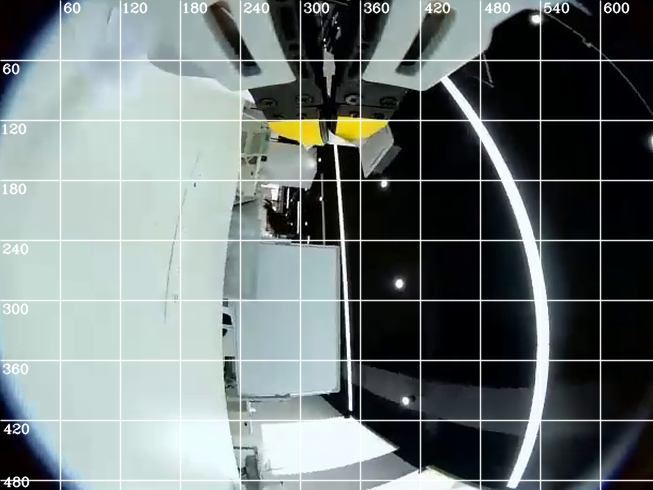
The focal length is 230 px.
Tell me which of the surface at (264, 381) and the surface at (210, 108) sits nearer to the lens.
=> Between the surface at (264, 381) and the surface at (210, 108), the one that comes first in depth is the surface at (210, 108).
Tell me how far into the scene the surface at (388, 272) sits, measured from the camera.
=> The estimated depth of the surface at (388, 272) from the camera is 3353mm.
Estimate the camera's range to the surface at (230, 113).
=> In camera coordinates, the surface at (230, 113) has a depth of 530mm.
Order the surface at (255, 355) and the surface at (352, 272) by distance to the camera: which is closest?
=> Between the surface at (255, 355) and the surface at (352, 272), the one closer to the camera is the surface at (255, 355).
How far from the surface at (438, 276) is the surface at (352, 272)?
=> Taking depth into account, the surface at (352, 272) and the surface at (438, 276) are 2011mm apart.
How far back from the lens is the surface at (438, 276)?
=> The surface at (438, 276) lies at roughly 2459mm from the camera.
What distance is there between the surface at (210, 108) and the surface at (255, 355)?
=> As the crow flies, the surface at (210, 108) to the surface at (255, 355) is 1138mm.
